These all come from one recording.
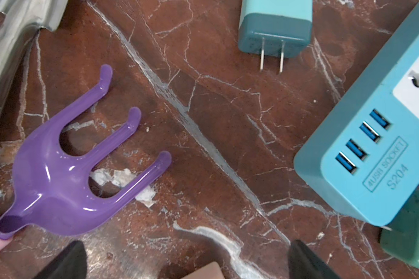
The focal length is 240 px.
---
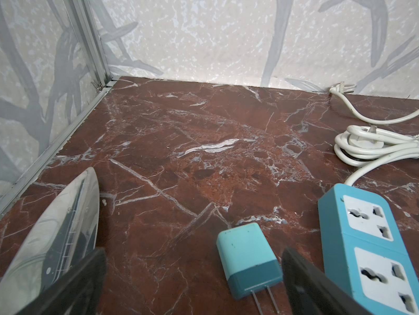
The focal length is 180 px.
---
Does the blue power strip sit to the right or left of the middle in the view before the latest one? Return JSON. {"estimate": "right"}
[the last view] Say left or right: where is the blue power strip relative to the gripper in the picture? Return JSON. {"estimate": "right"}
